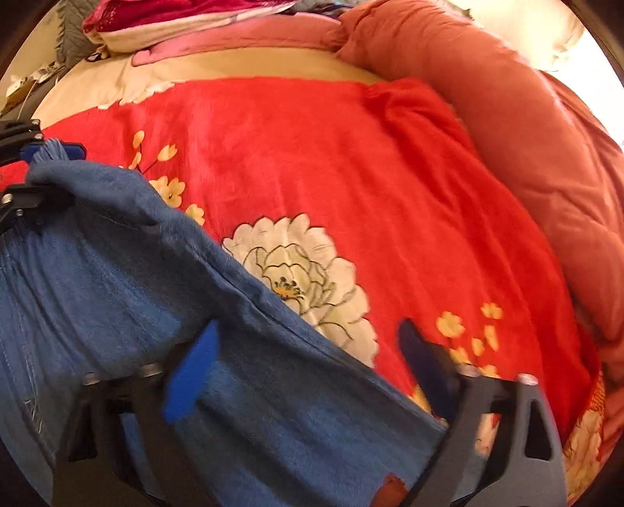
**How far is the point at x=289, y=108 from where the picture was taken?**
The point at x=289, y=108 sits about 215 mm away.

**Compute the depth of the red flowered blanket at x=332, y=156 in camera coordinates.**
About 199 mm.

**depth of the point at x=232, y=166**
Close to 161 mm.

